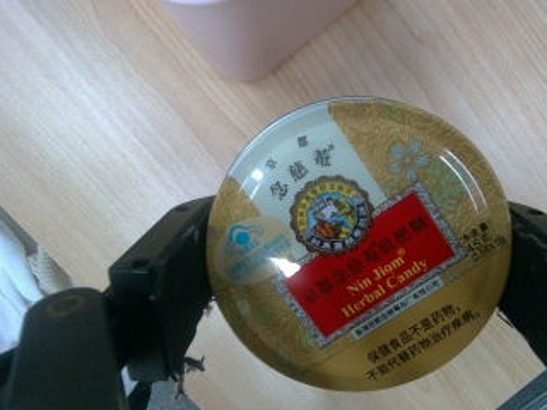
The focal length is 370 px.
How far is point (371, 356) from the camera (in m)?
0.08
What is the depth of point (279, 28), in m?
0.17
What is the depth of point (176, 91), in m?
0.22
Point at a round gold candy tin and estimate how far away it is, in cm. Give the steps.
Location: (358, 243)
Endpoints: (207, 244), (510, 244)
Span in the image = 510 − 207 = 303 px
True span ≈ 6.6 cm
Depth = focal length × true span / span in the image = 370 × 6.6 / 303 = 8.1 cm
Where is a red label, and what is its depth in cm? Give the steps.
Location: (341, 286)
Endpoints: (304, 309), (435, 222)
Span in the image = √((435 − 304)² + (309 − 222)²) = 157 px
True span ≈ 3.4 cm
Depth = focal length × true span / span in the image = 370 × 3.4 / 157 = 8.0 cm
